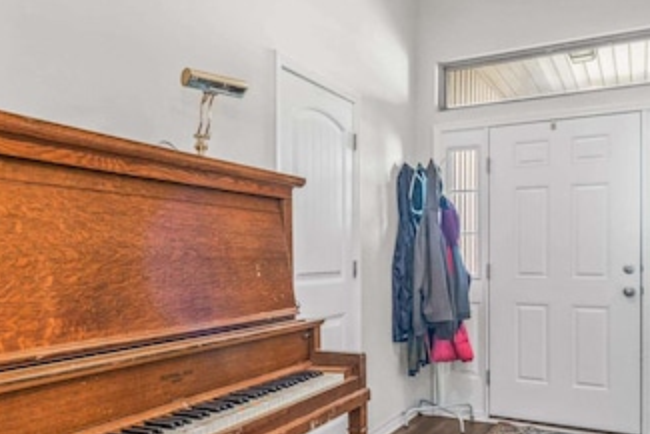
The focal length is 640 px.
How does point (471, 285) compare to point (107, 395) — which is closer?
point (107, 395)

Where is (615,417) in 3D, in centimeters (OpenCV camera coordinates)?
(181, 126, 409)

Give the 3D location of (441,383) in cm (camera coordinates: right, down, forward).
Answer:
(81, 118, 455)

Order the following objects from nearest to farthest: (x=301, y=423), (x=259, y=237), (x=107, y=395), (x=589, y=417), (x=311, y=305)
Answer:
(x=107, y=395) < (x=301, y=423) < (x=259, y=237) < (x=311, y=305) < (x=589, y=417)

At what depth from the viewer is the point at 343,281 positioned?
3485 millimetres

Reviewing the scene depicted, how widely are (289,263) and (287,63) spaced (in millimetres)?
1224

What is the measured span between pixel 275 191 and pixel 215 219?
1.11ft

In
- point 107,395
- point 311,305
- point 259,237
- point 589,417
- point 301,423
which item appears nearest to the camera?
point 107,395

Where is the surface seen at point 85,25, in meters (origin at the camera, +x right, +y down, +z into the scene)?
(-0.74, -0.59, 1.96)

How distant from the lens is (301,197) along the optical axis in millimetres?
3116

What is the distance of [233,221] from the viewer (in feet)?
6.47

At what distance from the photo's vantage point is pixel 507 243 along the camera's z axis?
4455 millimetres

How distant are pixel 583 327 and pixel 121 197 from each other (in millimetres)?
3506

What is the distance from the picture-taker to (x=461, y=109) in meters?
4.63

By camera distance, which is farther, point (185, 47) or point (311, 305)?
point (311, 305)

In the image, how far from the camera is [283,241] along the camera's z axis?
2.19 m

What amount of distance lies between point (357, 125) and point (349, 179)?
34 cm

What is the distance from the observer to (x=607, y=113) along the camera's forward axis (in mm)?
4203

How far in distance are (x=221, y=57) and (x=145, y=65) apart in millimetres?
464

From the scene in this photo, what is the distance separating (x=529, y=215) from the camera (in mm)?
4394

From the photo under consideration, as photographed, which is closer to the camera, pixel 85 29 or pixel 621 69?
pixel 85 29

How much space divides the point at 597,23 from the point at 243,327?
11.2ft

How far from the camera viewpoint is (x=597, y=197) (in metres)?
4.22
